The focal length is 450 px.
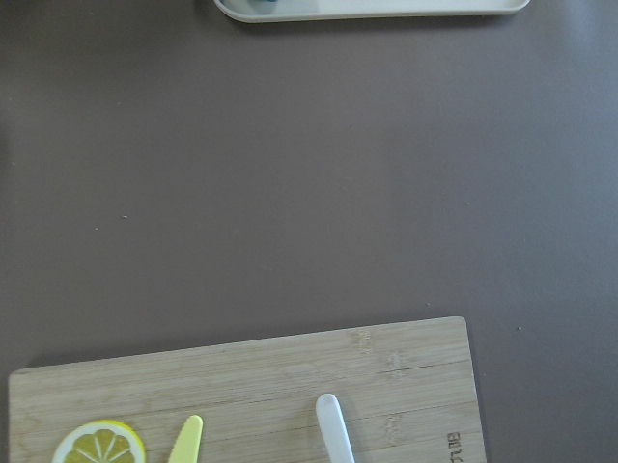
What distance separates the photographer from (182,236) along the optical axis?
0.347 metres

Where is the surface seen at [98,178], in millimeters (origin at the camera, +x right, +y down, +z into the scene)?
(-162, -42, 344)

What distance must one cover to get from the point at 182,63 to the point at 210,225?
139 millimetres

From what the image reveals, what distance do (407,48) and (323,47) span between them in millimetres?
77

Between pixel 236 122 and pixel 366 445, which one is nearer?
pixel 366 445

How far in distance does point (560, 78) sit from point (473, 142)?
11.9cm

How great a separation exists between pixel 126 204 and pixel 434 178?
0.834ft

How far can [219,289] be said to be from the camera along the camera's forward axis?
34.4 centimetres

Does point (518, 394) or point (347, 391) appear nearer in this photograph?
point (347, 391)

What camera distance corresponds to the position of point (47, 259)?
12.91 inches

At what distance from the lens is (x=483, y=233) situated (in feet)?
1.274

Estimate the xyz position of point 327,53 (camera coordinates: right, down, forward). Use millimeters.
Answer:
(16, -159, 395)

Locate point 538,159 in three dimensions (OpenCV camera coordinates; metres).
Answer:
(0.209, -0.068, 0.410)

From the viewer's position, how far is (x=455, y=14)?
0.418 m

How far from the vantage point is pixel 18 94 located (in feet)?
1.134

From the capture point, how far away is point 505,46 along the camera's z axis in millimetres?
427

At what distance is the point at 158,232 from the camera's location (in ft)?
1.131

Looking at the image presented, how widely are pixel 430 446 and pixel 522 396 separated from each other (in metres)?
0.095

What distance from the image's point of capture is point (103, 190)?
13.52 inches

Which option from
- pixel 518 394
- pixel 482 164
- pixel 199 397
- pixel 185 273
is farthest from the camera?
pixel 482 164

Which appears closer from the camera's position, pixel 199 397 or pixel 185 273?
pixel 199 397

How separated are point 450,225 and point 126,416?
289mm

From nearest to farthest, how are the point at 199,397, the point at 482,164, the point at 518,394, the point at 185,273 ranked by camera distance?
the point at 199,397 < the point at 185,273 < the point at 518,394 < the point at 482,164
